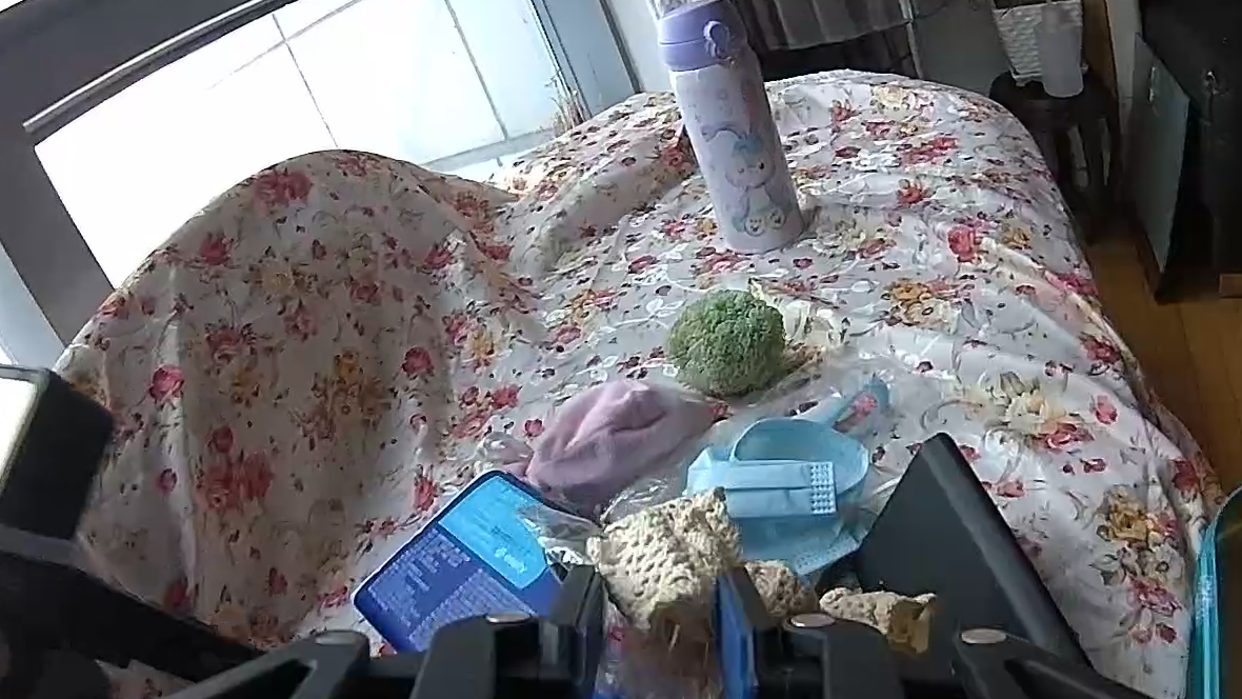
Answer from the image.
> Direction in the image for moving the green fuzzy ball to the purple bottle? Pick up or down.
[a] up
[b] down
a
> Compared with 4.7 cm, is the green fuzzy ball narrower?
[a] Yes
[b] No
b
